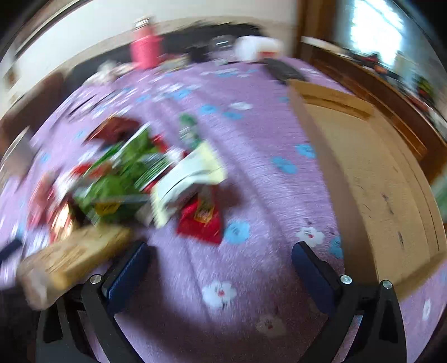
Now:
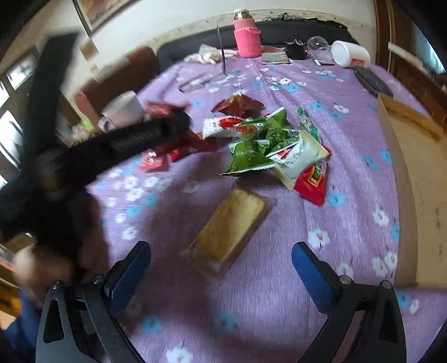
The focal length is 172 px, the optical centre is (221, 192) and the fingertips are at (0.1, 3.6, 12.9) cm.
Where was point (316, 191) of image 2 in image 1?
[207, 228]
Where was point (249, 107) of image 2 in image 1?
[123, 129]
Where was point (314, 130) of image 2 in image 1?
[197, 141]
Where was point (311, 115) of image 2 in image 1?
[198, 121]
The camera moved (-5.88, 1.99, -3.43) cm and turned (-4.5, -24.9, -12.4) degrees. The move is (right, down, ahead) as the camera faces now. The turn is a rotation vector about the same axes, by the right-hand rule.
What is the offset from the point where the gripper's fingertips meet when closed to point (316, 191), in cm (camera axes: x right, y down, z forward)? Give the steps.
Match in image 1: (207, 228)
Lens distortion: too large to triangulate
Estimated depth: about 14.2 cm
Right of the camera: about 8.8 cm
Down from the camera: about -0.1 cm
From the fingertips = (right, down, depth) - fingertips = (8.8, -0.1, 14.2) - (0.1, 3.6, 12.9) = (8.7, -3.7, 1.3) cm
Would the fingertips close on that exact spot? no
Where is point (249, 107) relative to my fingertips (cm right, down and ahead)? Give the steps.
Match in image 1: (123, 129)
Lens distortion: too large to triangulate
Estimated depth: about 22.2 cm
Right of the camera: about 4.0 cm
Down from the camera: about -12.2 cm
From the fingertips = (right, down, depth) - fingertips = (4.0, -12.2, 22.2) - (0.1, 3.6, 12.9) = (3.9, -15.8, 9.3) cm
Would the fingertips close on that exact spot? no
